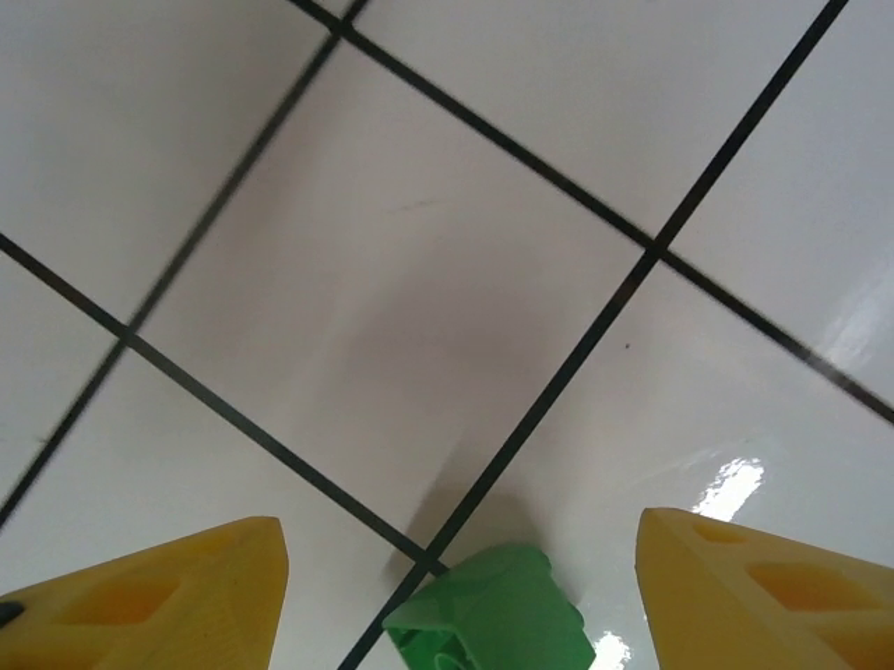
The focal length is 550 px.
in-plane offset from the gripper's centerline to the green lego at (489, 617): right by 0.007 metres; down by 0.033 metres
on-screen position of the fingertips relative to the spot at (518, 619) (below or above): above
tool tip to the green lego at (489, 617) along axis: 0.011 metres
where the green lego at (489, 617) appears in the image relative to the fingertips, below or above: below
